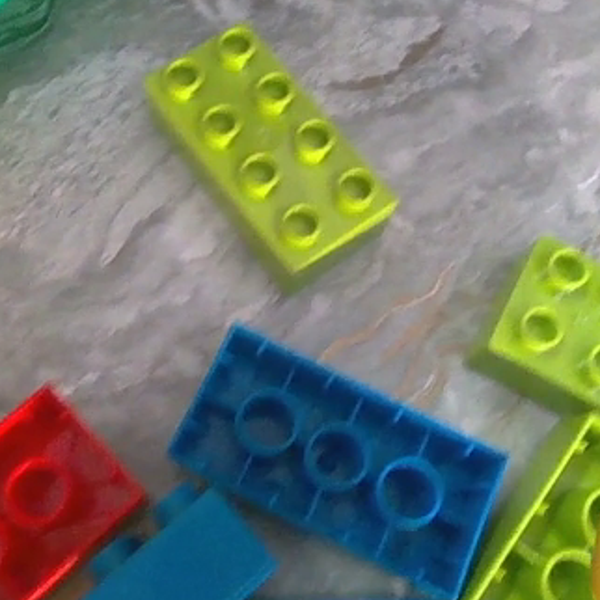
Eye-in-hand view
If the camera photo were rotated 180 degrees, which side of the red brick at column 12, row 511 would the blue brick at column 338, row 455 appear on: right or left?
Left
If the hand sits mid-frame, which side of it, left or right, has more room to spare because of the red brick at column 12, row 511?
Right
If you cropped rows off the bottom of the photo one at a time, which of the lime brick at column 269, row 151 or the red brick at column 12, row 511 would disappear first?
The red brick
